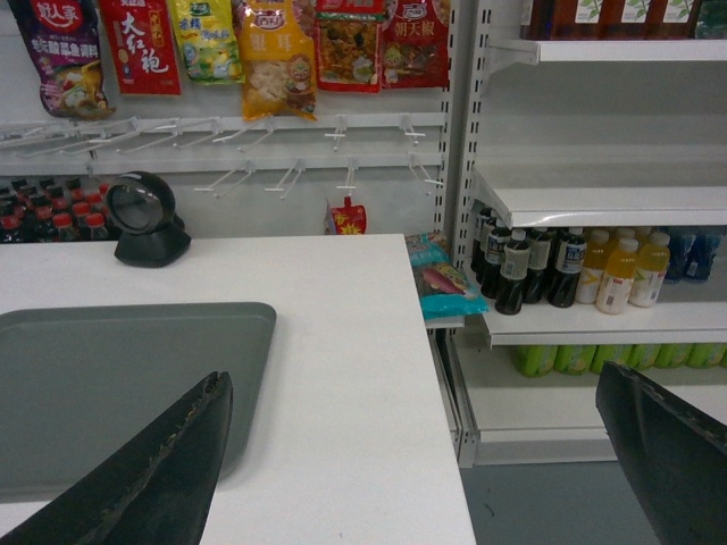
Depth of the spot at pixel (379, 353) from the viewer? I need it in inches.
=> 19.8 in
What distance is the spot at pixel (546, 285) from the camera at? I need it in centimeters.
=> 112.2 cm
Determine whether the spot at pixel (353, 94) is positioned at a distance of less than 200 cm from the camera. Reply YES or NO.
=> YES
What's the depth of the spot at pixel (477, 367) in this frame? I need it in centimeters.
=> 131.2 cm
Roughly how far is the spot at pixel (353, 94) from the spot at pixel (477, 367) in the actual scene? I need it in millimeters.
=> 806 mm
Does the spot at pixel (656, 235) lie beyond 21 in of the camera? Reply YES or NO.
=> YES
